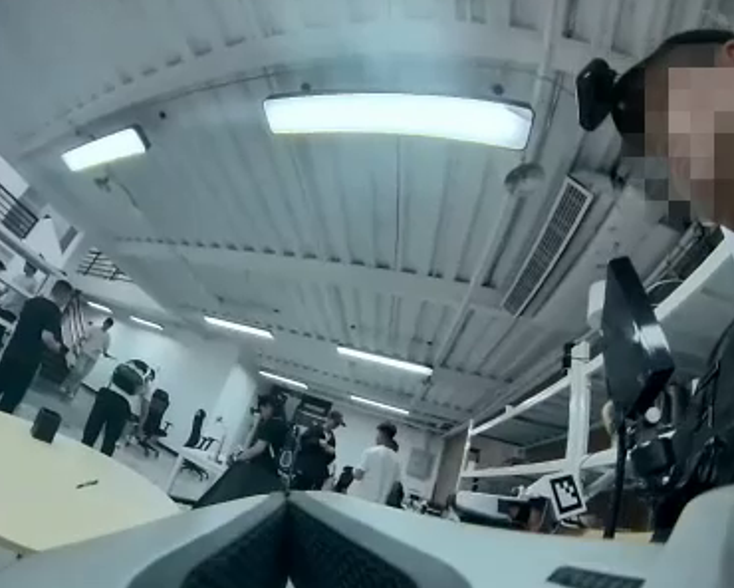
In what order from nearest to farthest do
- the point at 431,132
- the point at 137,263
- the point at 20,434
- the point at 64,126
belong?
the point at 20,434 → the point at 431,132 → the point at 64,126 → the point at 137,263

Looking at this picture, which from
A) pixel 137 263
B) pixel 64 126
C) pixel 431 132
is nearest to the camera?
pixel 431 132

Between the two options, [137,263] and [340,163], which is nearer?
[340,163]

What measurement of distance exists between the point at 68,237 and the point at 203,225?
7276 millimetres

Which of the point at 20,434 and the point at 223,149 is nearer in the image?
the point at 20,434

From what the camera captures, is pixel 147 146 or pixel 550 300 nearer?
pixel 147 146

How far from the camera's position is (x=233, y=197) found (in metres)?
2.46

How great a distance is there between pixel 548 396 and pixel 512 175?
117.9 centimetres

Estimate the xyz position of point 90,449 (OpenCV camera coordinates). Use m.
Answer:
(-1.231, 0.704, 0.864)

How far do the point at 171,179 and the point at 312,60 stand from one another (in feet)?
5.86

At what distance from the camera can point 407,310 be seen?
3409 mm

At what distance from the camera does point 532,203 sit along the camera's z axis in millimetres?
1945

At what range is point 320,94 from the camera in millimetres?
1264

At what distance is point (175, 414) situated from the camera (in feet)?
14.11

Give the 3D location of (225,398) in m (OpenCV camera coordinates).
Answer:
(-2.463, 1.850, 4.674)

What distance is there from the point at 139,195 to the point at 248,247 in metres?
1.37

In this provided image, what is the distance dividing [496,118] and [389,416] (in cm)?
516.8

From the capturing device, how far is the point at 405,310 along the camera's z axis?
11.223ft

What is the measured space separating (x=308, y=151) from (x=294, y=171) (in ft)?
0.73

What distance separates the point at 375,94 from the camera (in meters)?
1.22

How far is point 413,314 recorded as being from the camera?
3.45m

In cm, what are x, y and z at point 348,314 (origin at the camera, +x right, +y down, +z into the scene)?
(-23.3, 26.3, 385.6)

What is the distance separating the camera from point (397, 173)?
6.594 ft
